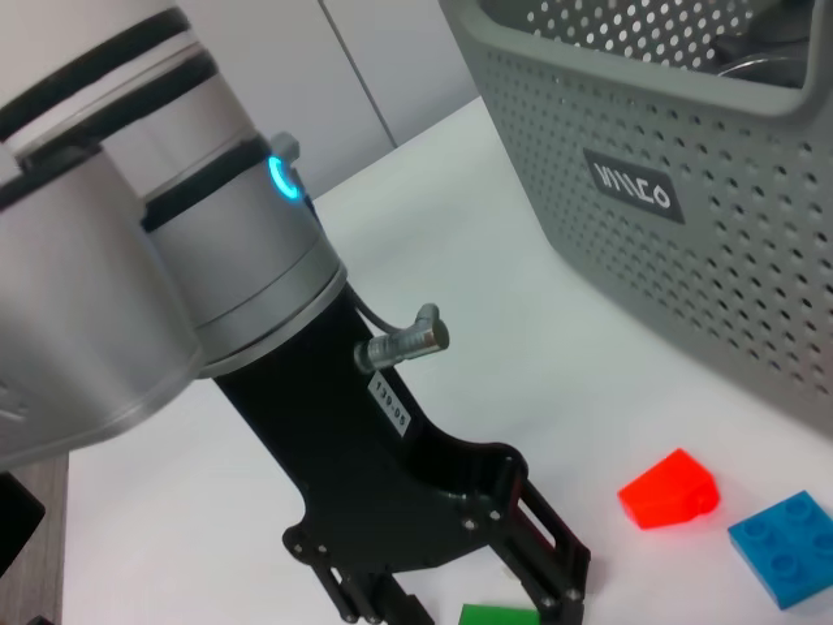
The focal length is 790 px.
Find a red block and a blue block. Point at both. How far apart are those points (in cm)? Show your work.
Red block: at (667, 488), depth: about 29.6 cm
Blue block: at (788, 548), depth: about 26.6 cm
Offset across the image: about 3.3 cm
Depth offset = 29.6 - 26.6 = 3.0 cm
Straight-line distance = sqrt(offset across the image^2 + depth offset^2) = sqrt(3.3^2 + 3.0^2) = 4.5 cm
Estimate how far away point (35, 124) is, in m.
0.179
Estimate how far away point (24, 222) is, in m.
0.159
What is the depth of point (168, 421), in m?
0.514
